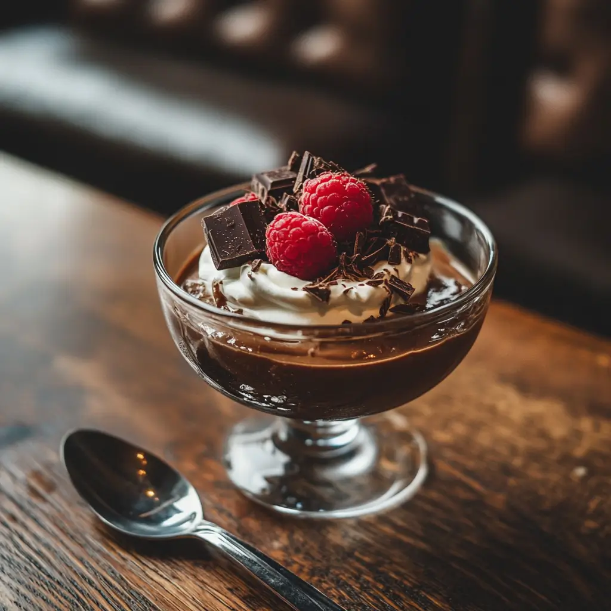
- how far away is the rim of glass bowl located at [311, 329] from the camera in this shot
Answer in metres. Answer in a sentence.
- It's roughly 0.291 metres from the lens.
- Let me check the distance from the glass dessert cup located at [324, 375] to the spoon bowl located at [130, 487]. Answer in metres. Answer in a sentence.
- I'd say 0.078 metres.
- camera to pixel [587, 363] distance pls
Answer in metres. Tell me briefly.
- Somewhere near 0.396 metres.
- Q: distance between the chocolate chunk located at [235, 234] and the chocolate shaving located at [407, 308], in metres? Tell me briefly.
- approx 0.055 metres
